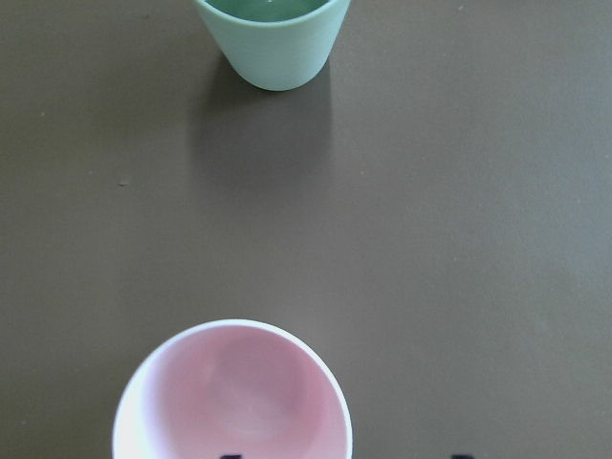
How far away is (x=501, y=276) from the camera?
0.233 meters

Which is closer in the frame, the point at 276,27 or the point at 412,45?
the point at 276,27

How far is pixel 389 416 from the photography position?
223mm

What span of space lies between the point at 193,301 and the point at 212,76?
122mm

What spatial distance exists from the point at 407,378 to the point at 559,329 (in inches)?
3.31

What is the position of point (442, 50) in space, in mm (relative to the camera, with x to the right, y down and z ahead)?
(75, -99, 246)

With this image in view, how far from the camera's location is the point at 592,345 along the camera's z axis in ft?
0.754

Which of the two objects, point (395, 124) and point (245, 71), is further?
point (395, 124)

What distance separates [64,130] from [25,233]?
58 millimetres

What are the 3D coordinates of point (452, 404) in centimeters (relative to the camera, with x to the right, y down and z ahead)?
(7.4, 9.0, 22.5)

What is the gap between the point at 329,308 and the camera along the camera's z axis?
0.228m

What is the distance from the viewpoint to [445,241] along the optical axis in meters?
0.234

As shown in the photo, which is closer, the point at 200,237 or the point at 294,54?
the point at 294,54

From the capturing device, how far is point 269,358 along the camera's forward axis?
220mm

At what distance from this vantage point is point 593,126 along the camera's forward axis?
0.798 ft

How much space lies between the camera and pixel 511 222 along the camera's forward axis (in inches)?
9.30

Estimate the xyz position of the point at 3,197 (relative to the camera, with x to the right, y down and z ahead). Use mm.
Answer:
(-159, -16, 230)

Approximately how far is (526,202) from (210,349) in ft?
0.595

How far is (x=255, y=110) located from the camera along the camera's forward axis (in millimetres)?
239

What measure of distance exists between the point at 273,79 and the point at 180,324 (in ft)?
0.432

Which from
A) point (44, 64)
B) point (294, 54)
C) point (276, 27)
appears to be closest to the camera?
point (276, 27)

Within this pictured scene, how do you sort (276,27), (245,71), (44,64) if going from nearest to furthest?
(276,27) → (245,71) → (44,64)

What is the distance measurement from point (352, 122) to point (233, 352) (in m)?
0.135
